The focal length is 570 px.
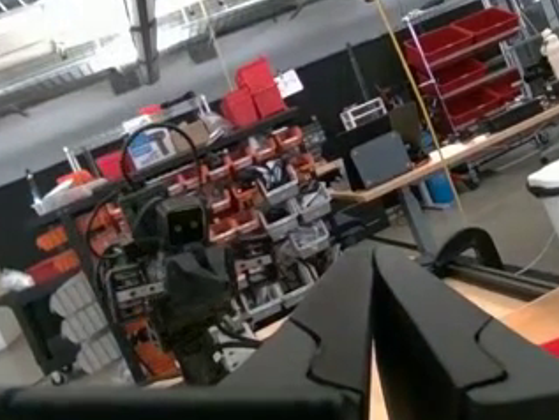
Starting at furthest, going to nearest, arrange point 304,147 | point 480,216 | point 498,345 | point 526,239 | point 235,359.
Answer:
point 480,216, point 526,239, point 304,147, point 235,359, point 498,345

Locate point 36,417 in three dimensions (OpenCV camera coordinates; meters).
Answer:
(-0.015, 0.012, 0.036)

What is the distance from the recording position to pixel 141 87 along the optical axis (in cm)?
490.6

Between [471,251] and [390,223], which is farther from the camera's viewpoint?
[390,223]

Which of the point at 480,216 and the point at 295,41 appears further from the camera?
the point at 295,41

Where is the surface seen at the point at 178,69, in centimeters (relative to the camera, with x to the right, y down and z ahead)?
(-85.5, -120.5, 486.2)

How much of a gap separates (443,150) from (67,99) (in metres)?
3.512

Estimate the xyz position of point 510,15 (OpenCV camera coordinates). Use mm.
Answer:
(2047, -1725, 4823)

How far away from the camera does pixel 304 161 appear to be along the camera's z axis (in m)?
2.452

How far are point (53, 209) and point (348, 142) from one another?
1.370m

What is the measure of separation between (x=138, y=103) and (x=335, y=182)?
2763 mm

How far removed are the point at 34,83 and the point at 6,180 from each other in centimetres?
85.7

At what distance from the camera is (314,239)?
2.435 meters

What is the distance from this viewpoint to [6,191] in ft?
15.161

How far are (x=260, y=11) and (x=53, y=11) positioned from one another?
163.6 centimetres

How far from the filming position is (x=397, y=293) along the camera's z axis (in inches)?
3.27

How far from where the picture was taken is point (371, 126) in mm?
2528

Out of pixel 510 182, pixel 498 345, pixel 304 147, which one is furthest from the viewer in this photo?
pixel 510 182

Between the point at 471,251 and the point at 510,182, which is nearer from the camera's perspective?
the point at 471,251

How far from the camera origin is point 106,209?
265.4 centimetres

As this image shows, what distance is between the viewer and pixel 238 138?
2.390 meters

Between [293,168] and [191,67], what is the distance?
2777 mm

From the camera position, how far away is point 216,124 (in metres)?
2.460
